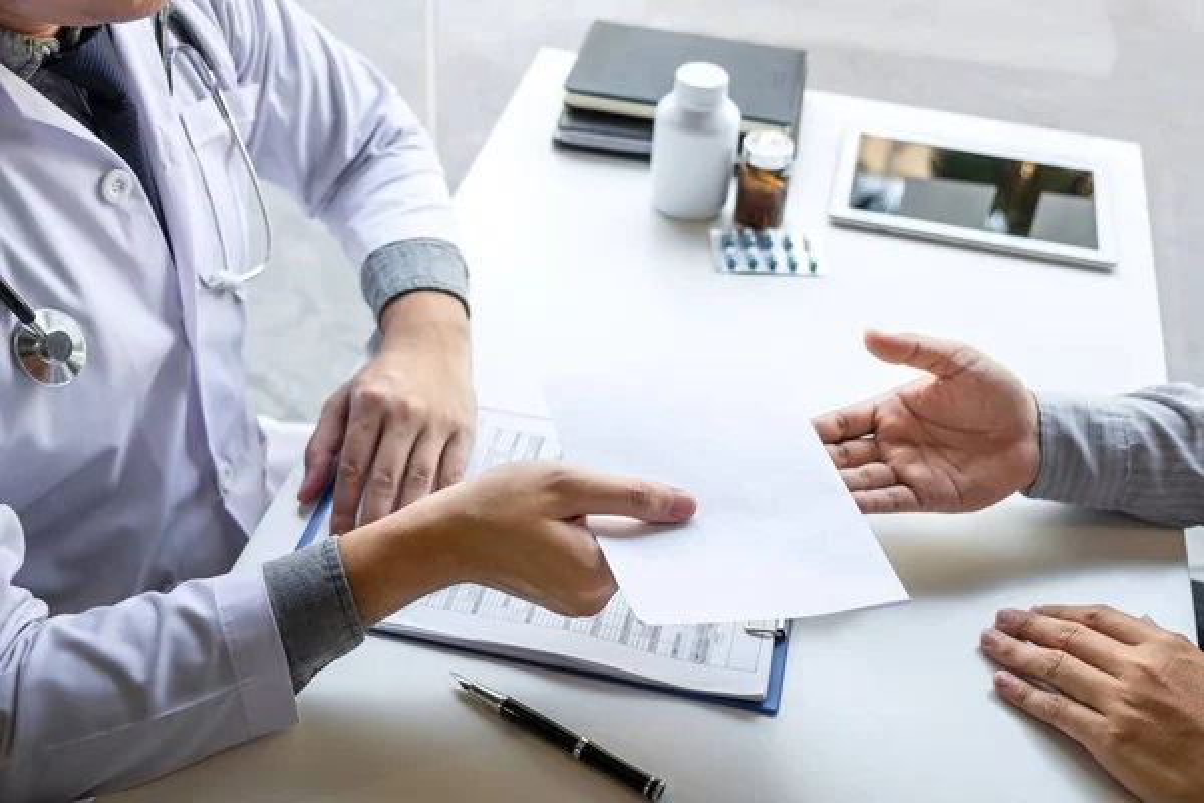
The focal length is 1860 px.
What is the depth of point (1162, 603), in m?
1.12
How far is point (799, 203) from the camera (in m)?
1.42
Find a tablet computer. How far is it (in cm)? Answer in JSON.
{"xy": [978, 195], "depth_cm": 142.7}
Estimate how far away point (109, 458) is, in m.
1.12
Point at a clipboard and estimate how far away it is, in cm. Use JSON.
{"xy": [731, 701], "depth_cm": 104.9}
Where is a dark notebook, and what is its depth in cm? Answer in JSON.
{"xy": [657, 61], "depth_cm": 149.8}
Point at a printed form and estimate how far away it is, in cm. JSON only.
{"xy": [594, 635], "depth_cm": 107.5}
